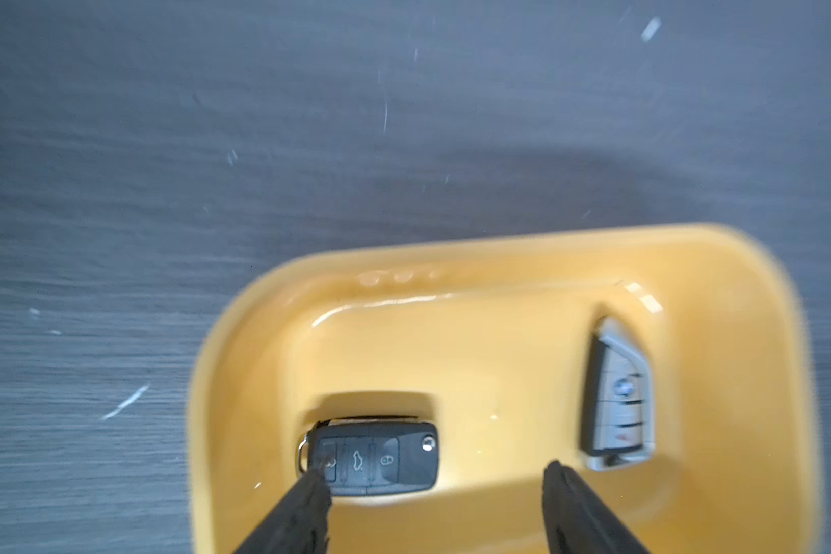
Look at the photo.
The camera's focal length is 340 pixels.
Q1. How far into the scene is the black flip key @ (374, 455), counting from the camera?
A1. 16.1 cm.

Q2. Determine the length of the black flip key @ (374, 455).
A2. 6.1 cm.

